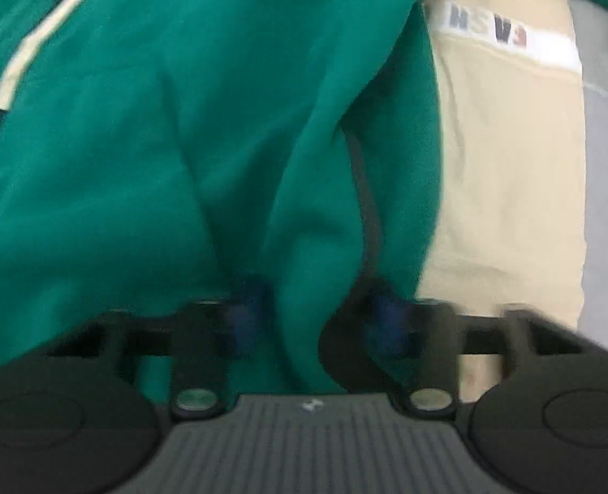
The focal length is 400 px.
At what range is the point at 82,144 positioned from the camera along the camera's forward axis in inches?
5.86

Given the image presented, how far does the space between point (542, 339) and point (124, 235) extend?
13.6cm

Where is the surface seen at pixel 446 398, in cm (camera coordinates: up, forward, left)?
(-2.6, 6.1, -2.3)

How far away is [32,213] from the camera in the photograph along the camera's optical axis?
0.142 m

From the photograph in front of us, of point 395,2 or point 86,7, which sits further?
point 86,7

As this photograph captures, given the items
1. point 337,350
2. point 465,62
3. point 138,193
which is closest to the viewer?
point 337,350

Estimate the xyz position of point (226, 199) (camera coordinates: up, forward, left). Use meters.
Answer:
(0.018, 0.150, 0.029)

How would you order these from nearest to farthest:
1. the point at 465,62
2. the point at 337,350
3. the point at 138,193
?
1. the point at 337,350
2. the point at 138,193
3. the point at 465,62

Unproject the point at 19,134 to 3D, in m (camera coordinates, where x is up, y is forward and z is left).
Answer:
(0.051, 0.160, 0.143)

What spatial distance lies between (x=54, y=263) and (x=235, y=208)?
2.98 inches

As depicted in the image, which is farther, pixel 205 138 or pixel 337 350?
pixel 205 138

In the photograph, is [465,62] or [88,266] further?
[465,62]

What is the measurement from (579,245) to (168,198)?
17.8 centimetres

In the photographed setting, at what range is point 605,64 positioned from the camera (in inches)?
6.56

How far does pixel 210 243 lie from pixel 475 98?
0.135m

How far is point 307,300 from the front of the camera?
0.416 ft

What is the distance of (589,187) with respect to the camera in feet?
0.514

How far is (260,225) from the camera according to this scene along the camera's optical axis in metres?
0.151

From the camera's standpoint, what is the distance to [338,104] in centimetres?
13.0

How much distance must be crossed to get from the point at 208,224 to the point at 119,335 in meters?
0.074

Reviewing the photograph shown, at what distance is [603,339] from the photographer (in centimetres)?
15.1

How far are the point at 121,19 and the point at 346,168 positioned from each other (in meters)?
0.152

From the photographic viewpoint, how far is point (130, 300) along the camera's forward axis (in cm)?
13.9
